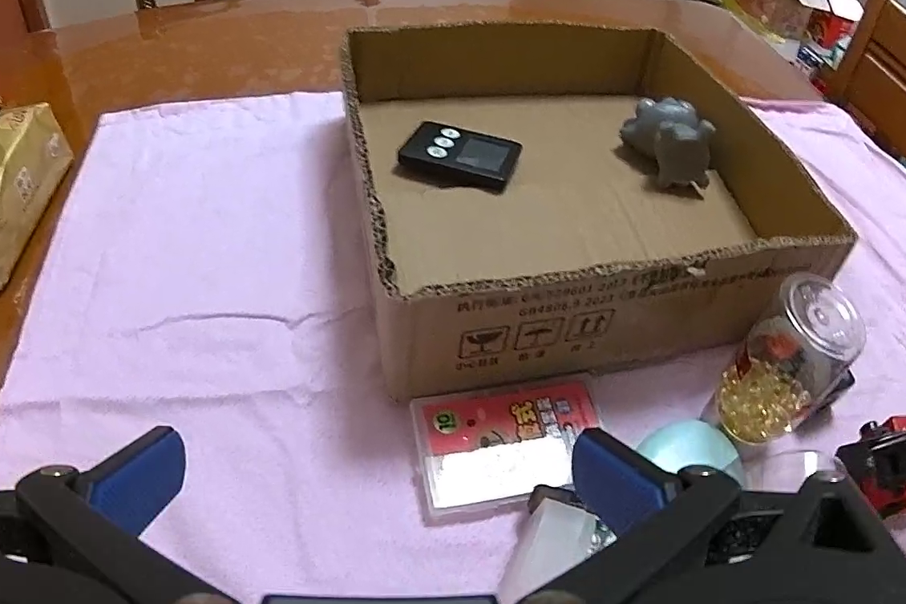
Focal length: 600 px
Relative to the camera, is the black remote closer or farther than the cardboard box at column 627, row 306?
Options: farther | closer

farther

right or left: where does the cardboard box at column 627, row 306 have to go to get to the black remote?
Options: right | left

left

To reach the black remote, which vertical direction in the picture must the red card case at column 503, row 447 travel?
Options: down | up

up

Which 3D move takes the red card case at column 503, row 447 to the cardboard box at column 627, row 306, stated as camera left/right, up/down and forward/back distances?
Options: right by 0.052 m, up by 0.059 m, back by 0.007 m | right by 0.052 m, down by 0.059 m, back by 0.007 m | left by 0.052 m, up by 0.059 m, back by 0.007 m | left by 0.052 m, down by 0.059 m, back by 0.007 m

right by 0.052 m, up by 0.059 m, back by 0.007 m

